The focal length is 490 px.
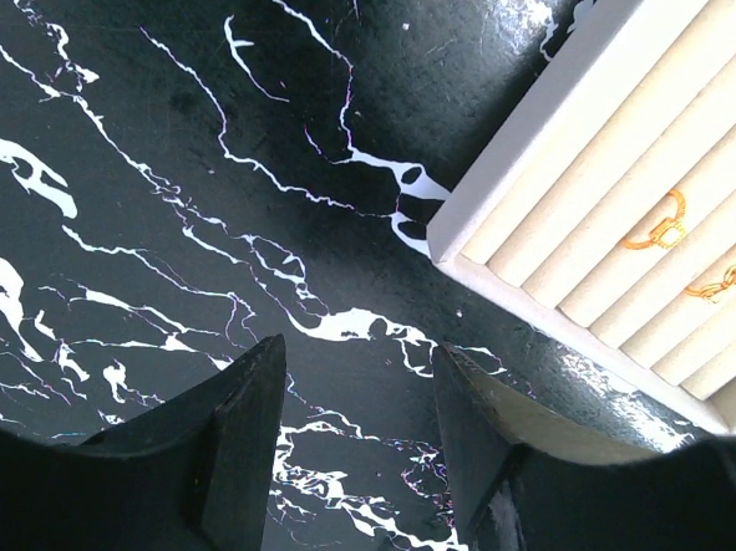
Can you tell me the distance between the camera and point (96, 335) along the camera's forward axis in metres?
0.195

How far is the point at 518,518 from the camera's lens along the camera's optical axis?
0.227ft

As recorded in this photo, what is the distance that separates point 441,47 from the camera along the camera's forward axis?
14.2 cm

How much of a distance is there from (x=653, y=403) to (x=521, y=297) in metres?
0.098

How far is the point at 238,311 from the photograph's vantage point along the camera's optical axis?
188 mm

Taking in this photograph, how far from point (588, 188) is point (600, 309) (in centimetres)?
4.4

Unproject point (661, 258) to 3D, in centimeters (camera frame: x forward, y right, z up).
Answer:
(15.5, 9.5, 0.6)

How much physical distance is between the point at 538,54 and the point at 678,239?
0.220 ft

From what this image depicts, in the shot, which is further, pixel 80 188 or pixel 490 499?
pixel 80 188

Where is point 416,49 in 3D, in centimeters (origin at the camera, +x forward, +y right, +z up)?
(14.2, 1.4, 6.6)

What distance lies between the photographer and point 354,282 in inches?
7.10

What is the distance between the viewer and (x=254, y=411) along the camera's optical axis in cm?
10.3

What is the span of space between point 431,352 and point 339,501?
0.337 feet

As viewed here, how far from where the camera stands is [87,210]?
16.9cm

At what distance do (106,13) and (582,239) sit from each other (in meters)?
0.158

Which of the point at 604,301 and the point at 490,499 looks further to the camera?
the point at 604,301

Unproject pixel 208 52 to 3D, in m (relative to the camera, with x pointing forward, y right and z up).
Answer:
(0.144, -0.047, 0.066)

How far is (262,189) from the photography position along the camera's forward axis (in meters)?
0.164

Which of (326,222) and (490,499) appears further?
(326,222)

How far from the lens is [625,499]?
4.7 cm

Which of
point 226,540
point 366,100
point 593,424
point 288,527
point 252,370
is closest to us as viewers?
point 226,540

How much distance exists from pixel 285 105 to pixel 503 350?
12.2cm

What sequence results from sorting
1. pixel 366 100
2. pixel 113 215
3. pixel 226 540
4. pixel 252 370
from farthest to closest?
pixel 113 215
pixel 366 100
pixel 252 370
pixel 226 540
